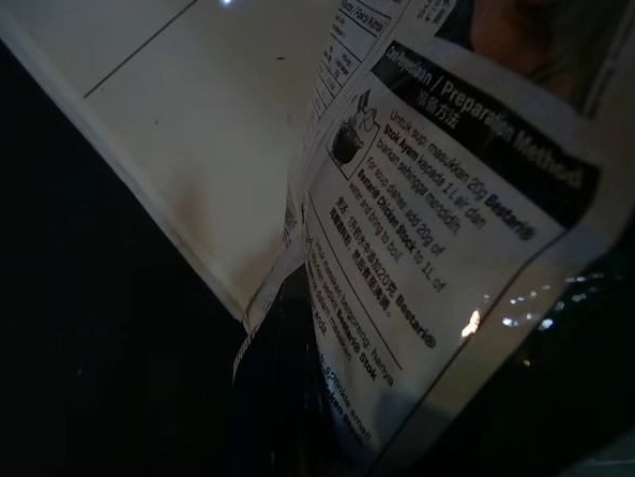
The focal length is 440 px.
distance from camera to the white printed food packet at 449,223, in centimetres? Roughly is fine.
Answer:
6
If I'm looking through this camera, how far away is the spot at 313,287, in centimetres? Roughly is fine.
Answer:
7
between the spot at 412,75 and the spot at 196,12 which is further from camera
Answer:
spot at 196,12
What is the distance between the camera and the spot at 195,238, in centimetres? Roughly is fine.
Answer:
65
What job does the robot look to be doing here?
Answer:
Possibly handling a food packet
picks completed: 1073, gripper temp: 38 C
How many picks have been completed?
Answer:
1073 picks
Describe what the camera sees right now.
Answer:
A printed packet with black and white labelling fills the right side of a dim, slightly blurry view, tilted at an angle. Behind it on the left is a pale, flat panel or surface with a dark line across it, and the area below that is almost black. Small bright reflections show on the packet's shiny edge at the right.
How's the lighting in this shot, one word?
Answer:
Dim
